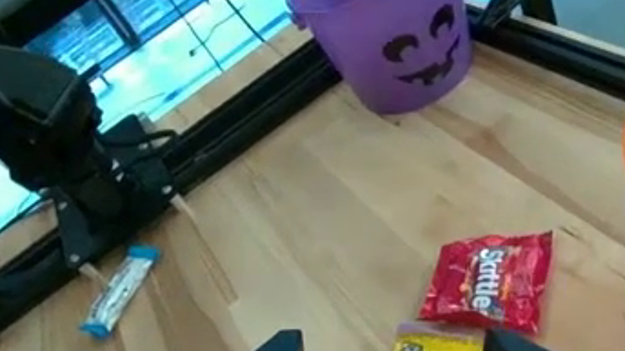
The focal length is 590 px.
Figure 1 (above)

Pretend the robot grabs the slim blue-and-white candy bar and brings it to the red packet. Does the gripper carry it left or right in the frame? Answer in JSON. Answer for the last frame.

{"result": "right"}

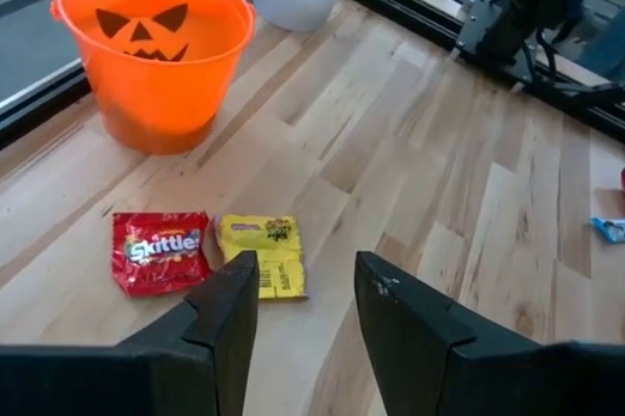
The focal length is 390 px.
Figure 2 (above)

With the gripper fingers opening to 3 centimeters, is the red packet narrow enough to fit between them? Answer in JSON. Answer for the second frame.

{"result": false}

